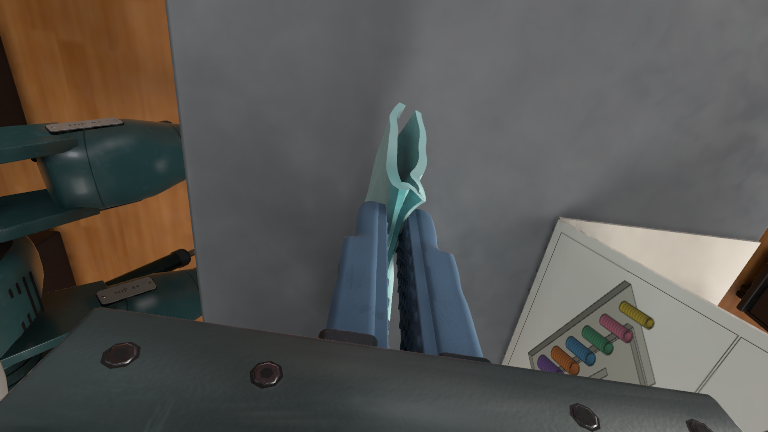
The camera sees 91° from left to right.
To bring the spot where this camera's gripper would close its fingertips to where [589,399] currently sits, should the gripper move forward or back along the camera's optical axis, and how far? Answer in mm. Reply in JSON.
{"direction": "back", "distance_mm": 89}

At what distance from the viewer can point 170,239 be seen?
1.26 metres

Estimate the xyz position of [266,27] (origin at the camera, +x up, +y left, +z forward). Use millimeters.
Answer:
(133, 83, 267)

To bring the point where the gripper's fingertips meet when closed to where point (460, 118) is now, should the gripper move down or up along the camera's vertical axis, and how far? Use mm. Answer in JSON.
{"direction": "up", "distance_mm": 81}

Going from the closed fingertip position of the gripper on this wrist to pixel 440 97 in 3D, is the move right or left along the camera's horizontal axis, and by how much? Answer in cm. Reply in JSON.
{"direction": "right", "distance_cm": 4.0}

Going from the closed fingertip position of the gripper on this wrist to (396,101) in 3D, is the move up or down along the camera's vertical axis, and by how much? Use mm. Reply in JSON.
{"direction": "up", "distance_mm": 92}

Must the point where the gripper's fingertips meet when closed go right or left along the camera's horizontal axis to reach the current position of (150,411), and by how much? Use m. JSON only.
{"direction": "left", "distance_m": 0.033}

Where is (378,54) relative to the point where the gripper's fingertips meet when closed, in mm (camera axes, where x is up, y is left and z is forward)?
(122, 7, 123)

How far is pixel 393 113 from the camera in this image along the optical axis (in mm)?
225

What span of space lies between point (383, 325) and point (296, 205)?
258mm

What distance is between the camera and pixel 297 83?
28.5cm

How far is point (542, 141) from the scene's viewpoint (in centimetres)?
30.5

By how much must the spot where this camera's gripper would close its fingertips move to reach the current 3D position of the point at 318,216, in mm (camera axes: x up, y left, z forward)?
(4, 62, 184)

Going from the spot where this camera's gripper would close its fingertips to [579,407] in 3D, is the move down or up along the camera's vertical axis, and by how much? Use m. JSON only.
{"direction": "down", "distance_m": 0.027}

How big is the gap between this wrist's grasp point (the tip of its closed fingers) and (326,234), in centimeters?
20.1

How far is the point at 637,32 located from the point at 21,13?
1345mm

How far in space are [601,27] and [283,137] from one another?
0.811 ft

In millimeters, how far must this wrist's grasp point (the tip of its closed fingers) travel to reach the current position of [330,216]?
191

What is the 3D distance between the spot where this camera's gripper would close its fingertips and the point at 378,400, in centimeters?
9.9

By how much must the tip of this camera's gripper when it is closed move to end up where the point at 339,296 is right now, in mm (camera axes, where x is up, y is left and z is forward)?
(-15, 14, -59)
